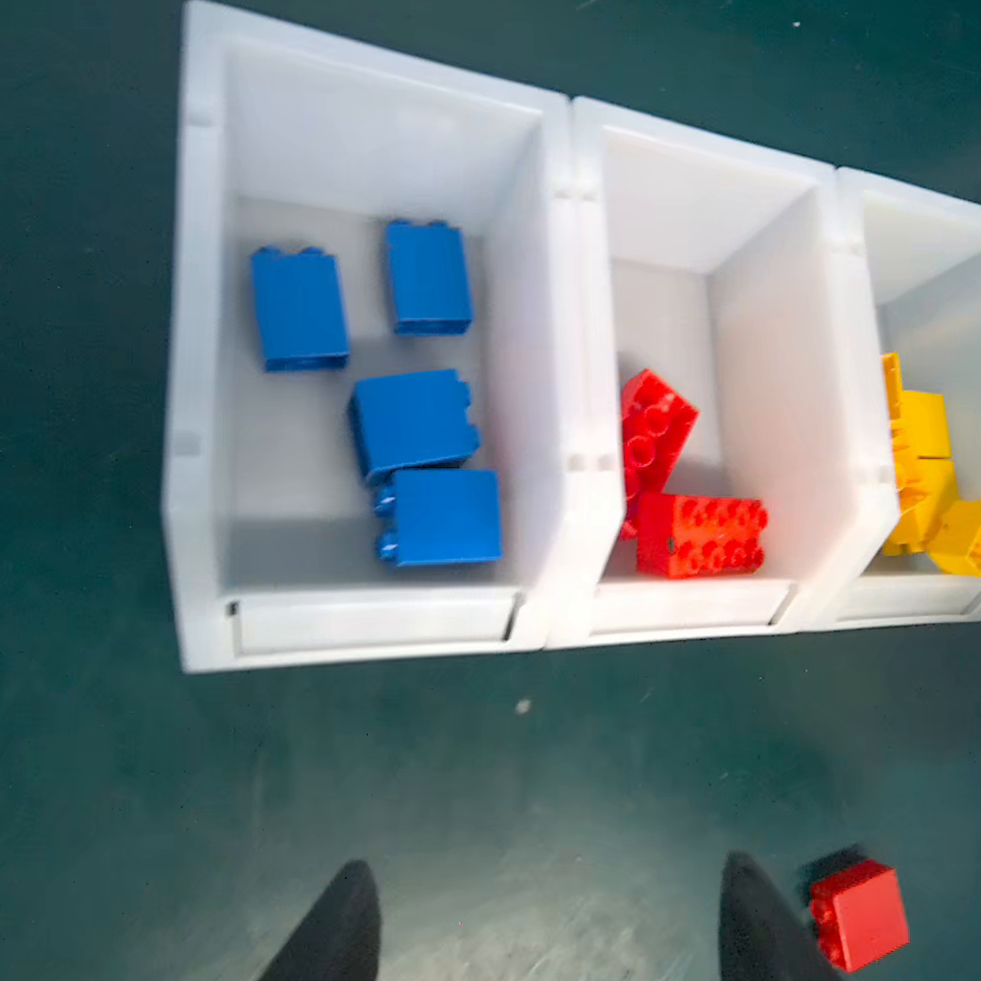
Viewing the camera frame through a mirror by mistake, on which side of the gripper would the blue lego seen at (x=295, y=281) seem to be, right or left?
Answer: right
If the wrist camera were aimed at the yellow brick seen at (x=930, y=490), which way should it pan to aim at the blue lego seen at (x=295, y=281), right or left?
Answer: left
In photo terms, if a rope tied to the yellow brick seen at (x=930, y=490) is pulled rightwards, does the yellow brick seen at (x=930, y=490) move toward the centre or away from the centre?
Answer: away from the centre
If a banner gradually covered the image from the top down, which of the yellow brick seen at (x=930, y=490) or the blue lego seen at (x=295, y=281) would be hidden first?
Answer: the blue lego
Which is nearer the left edge of the frame, the small yellow lego seen at (x=963, y=548) or the blue brick seen at (x=435, y=506)?
Answer: the blue brick
Is the small yellow lego seen at (x=963, y=548) lost if only the right half of the frame is kept?
Answer: no
